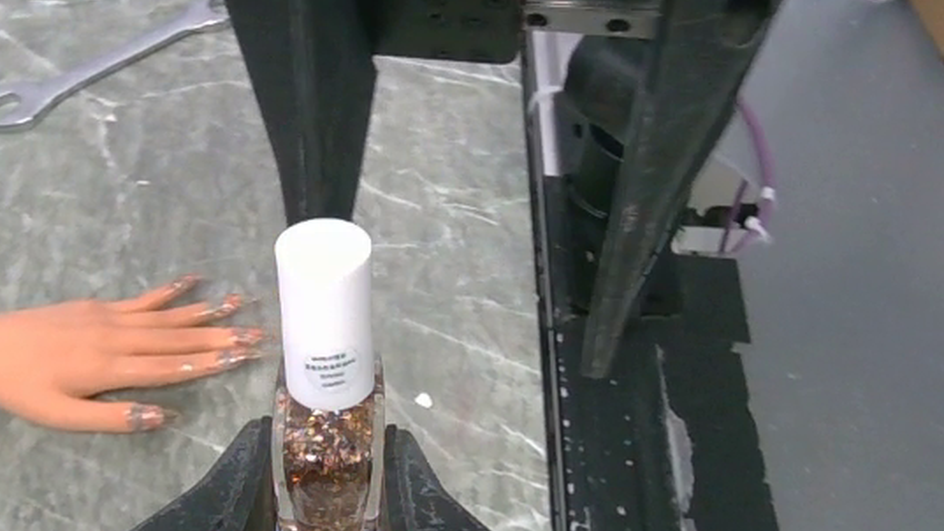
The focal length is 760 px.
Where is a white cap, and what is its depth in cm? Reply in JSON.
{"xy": [322, 248], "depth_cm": 12.0}
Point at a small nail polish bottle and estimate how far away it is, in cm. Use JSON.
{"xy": [326, 407], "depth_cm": 13.2}
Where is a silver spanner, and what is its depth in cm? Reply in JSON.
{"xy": [32, 95], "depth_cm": 59.1}
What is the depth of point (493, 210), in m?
0.537
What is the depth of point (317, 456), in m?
0.133
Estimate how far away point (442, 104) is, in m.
0.589
